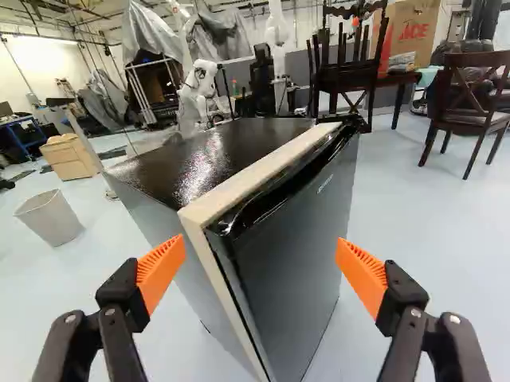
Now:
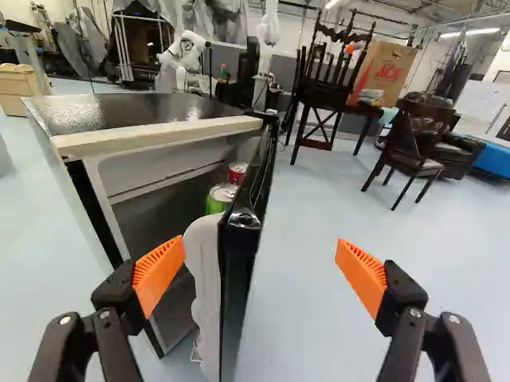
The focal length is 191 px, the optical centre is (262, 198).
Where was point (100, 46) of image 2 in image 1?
[120, 99]
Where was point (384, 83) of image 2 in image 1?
[412, 44]
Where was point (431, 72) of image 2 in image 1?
[447, 18]
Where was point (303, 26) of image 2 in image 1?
[296, 18]
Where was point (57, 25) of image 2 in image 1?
[81, 92]
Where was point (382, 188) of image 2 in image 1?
[442, 157]
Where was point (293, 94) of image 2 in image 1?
[312, 86]
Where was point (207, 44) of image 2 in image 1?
[219, 66]
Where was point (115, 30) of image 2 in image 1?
[131, 81]
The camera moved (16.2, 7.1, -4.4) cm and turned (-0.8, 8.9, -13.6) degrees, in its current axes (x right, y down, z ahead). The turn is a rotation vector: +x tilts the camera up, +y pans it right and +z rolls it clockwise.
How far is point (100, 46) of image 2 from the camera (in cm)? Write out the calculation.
In image 1: (120, 99)
Lens distortion: too large to triangulate
Depth ≈ 552.4 cm
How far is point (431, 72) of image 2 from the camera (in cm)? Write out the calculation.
In image 1: (447, 18)
Lens distortion: too large to triangulate
Depth ≈ 667.0 cm
